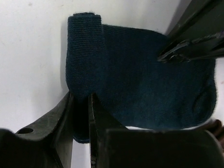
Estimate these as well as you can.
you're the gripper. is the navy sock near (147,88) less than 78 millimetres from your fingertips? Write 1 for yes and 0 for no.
1
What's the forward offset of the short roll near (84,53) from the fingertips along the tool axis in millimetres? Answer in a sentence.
The short roll near (84,53) lies ahead of the gripper tips, along the gripper axis, by 8 millimetres.
